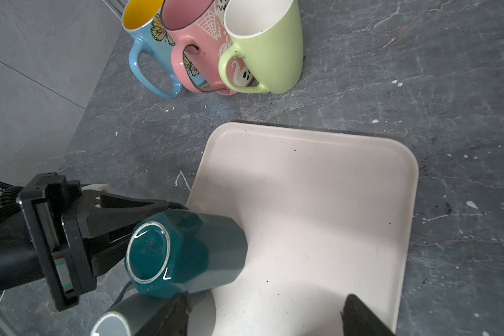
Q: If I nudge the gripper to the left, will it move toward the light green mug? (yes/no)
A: no
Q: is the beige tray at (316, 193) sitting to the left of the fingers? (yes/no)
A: no
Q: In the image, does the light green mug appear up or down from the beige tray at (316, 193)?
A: up
